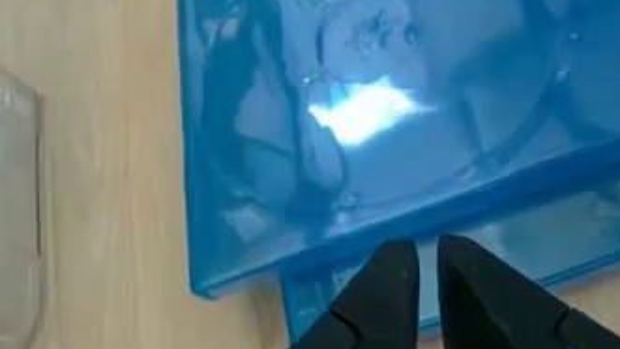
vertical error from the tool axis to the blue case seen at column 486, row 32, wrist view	Up 26 mm
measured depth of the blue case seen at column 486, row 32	174 mm
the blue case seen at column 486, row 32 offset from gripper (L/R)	Right 24 mm
